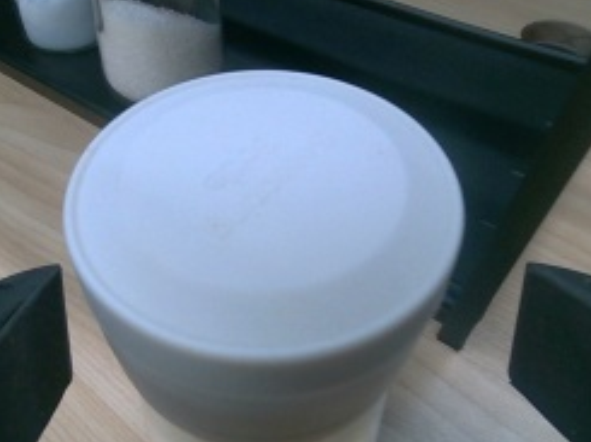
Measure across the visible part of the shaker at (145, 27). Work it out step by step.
Actual span ≈ 5.6 cm
Opposite edges: (97, 33), (219, 20)
Span in the image = √((219 − 97)² + (33 − 20)²) = 123 px
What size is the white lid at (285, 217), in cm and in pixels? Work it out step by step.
Actual span ≈ 5.0 cm
Opposite edges: (66, 217), (461, 217)
Span in the image = 461 − 66 = 395 px
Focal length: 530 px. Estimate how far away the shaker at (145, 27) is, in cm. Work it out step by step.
Depth = focal length × actual span ÷ span in the image = 530 × 5.6 ÷ 123 = 24.1 cm
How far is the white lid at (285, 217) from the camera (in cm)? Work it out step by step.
Depth = focal length × actual span ÷ span in the image = 530 × 5.0 ÷ 395 = 6.7 cm
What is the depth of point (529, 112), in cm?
26.2
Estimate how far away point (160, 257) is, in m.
0.06
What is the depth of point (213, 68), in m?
0.25
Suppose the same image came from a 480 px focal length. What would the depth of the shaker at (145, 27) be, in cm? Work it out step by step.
Depth = focal length × actual span ÷ span in the image = 480 × 5.6 ÷ 123 = 21.9 cm
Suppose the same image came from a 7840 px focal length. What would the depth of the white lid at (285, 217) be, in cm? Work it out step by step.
Depth = focal length × actual span ÷ span in the image = 7840 × 5.0 ÷ 395 = 99.2 cm
